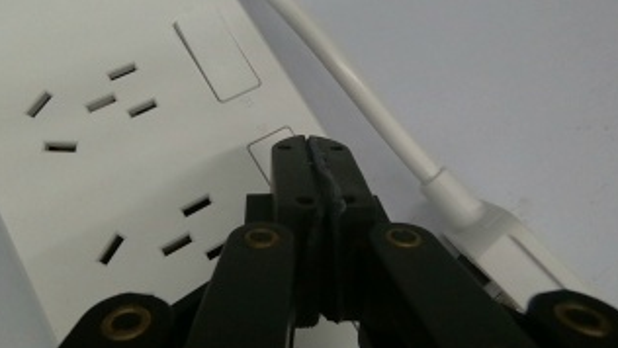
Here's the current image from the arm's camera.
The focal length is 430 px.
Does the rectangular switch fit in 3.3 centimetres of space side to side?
yes
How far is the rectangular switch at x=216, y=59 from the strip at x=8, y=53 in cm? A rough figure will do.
6
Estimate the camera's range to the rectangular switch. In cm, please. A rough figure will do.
12
